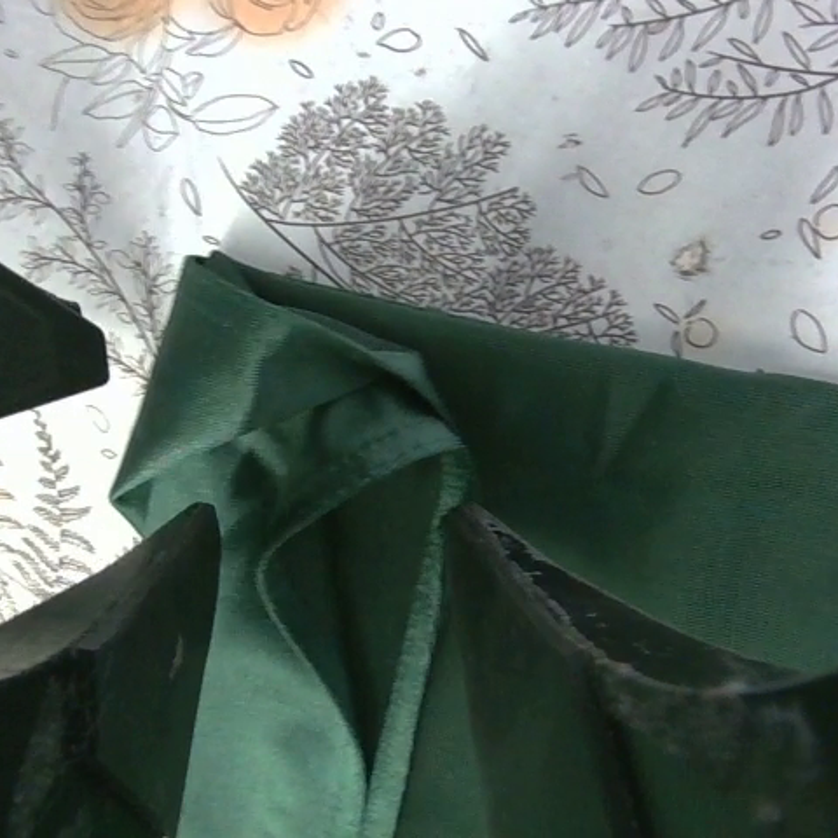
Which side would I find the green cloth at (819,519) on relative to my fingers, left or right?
Right.
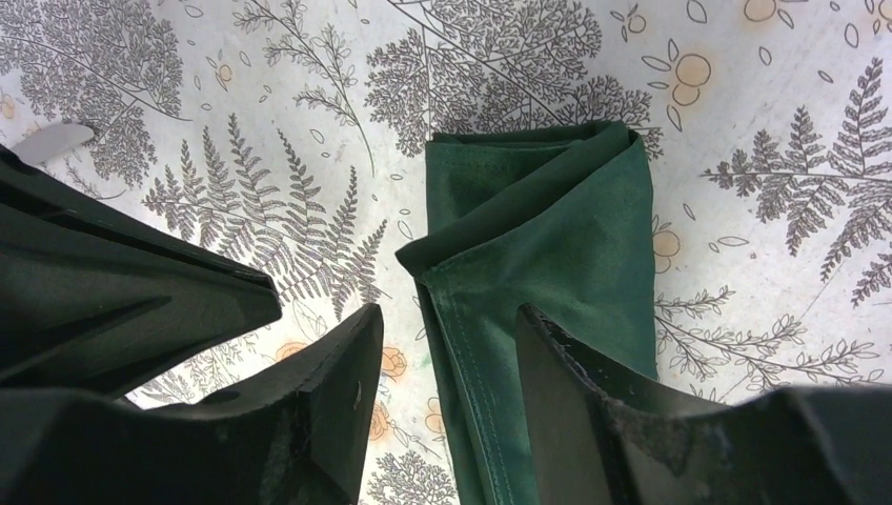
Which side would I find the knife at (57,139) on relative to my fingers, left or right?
Left.
